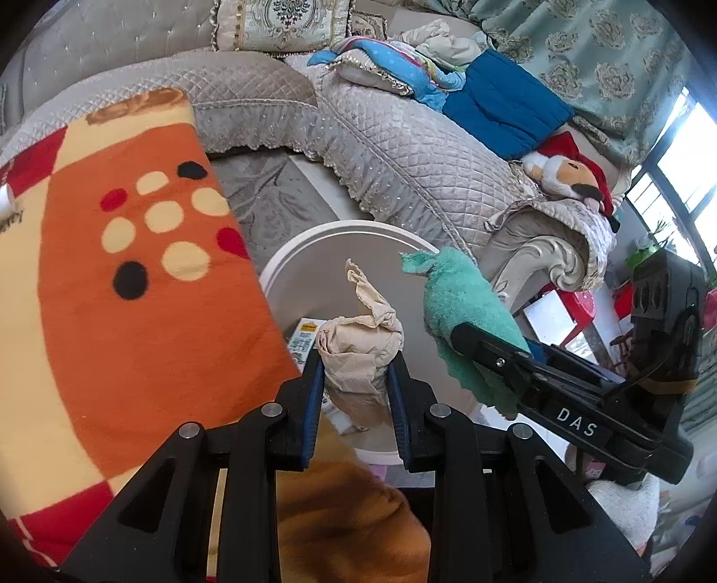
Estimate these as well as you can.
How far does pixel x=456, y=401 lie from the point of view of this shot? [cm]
28.5
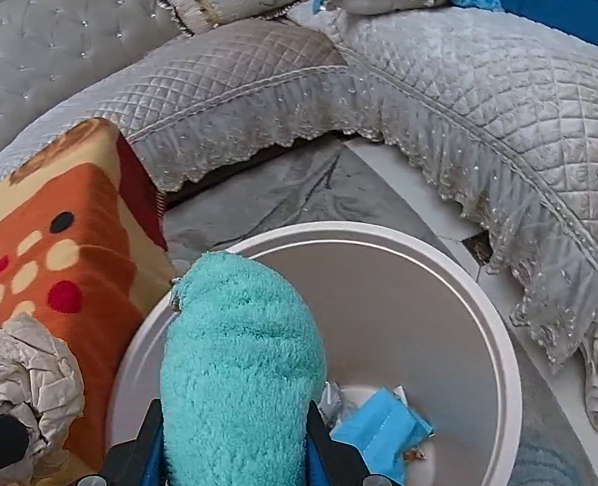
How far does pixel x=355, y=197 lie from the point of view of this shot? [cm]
97.8
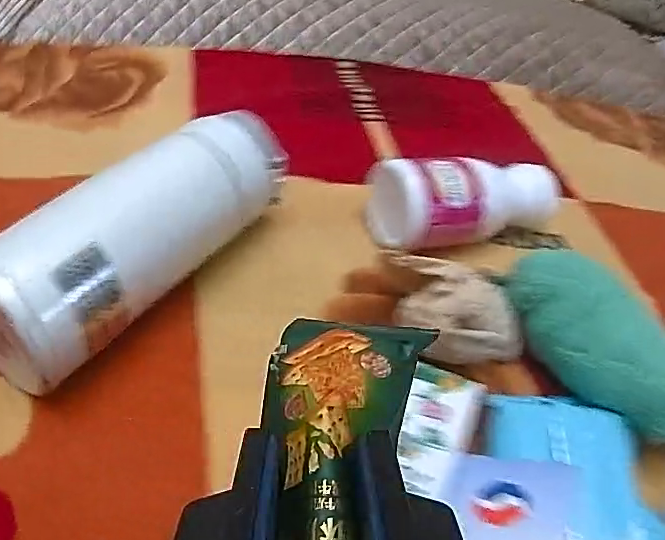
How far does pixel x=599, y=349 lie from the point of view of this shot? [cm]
24.8
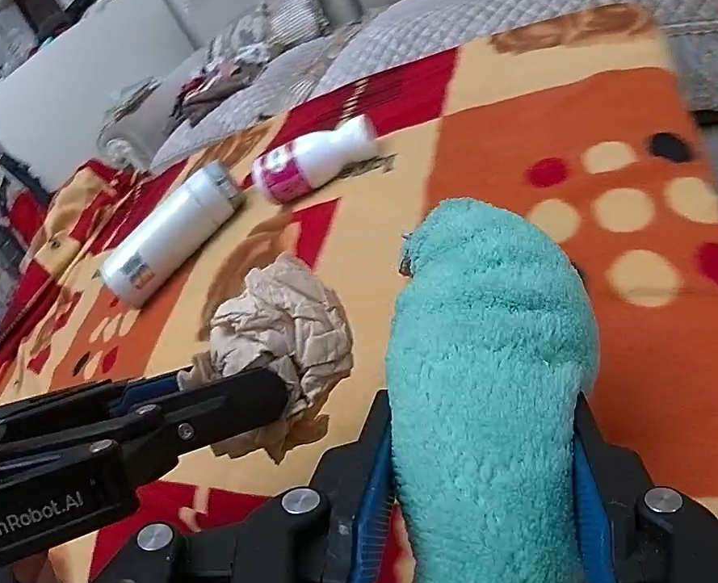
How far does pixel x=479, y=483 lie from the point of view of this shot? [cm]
8.5
